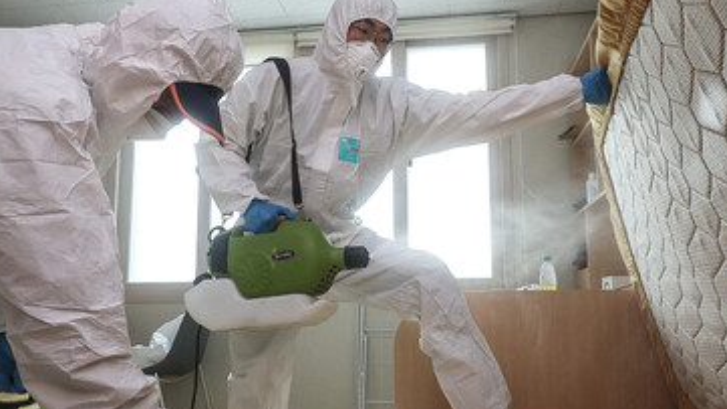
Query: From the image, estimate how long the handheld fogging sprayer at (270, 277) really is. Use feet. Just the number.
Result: 1.5
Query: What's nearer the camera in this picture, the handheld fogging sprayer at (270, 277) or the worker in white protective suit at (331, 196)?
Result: handheld fogging sprayer
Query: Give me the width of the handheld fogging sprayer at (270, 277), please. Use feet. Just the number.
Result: 0.7
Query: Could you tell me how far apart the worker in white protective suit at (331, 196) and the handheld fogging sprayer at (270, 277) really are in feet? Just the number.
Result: 1.9
